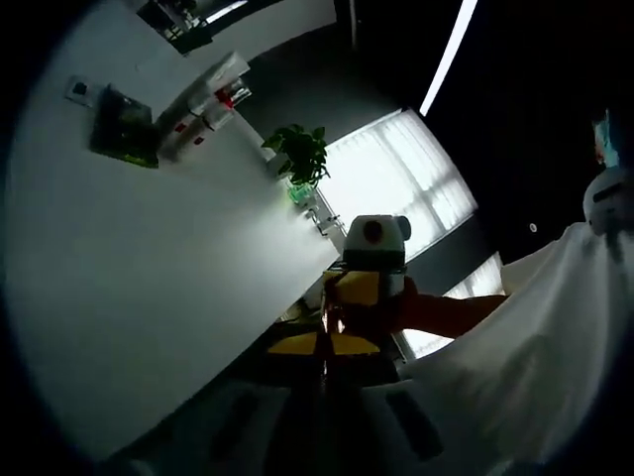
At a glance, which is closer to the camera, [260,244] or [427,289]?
[260,244]

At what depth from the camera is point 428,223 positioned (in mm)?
2352

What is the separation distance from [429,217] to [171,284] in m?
2.674

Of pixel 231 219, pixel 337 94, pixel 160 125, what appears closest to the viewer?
pixel 160 125

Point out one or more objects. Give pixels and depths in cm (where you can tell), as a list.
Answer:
- potted plant (297, 159): 104.5 cm
- white table (149, 268): 14.6 cm
- dark green packet (124, 129)

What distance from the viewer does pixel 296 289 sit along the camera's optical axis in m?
0.484

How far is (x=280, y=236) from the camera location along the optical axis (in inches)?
23.91

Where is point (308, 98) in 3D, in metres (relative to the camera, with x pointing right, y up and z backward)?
(-0.163, 1.956, -2.465)

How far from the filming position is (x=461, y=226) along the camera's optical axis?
225.1cm

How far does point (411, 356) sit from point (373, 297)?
2855mm

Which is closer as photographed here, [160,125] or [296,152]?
[160,125]

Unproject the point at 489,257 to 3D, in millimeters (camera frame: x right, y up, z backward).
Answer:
(2325, -262, -2161)

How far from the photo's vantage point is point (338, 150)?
251.8cm

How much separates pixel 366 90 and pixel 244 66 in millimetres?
2955

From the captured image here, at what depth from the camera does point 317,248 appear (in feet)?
3.521

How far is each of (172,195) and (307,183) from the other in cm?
100.7

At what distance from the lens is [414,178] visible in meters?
2.391

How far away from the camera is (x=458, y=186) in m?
2.297
